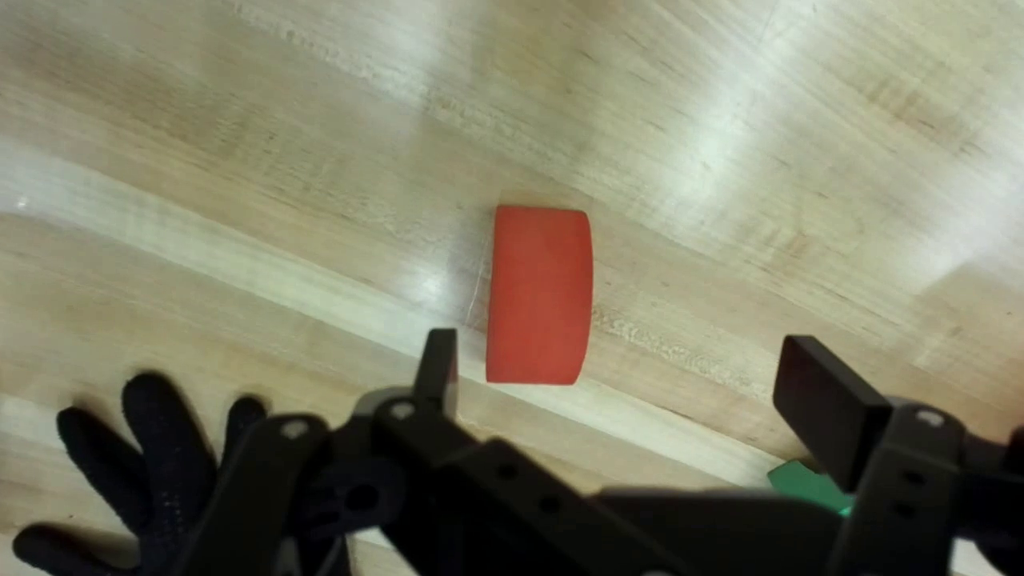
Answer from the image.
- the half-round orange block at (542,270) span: 6.7cm
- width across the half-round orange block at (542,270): 3.5cm
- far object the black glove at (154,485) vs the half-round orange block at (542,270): The black glove
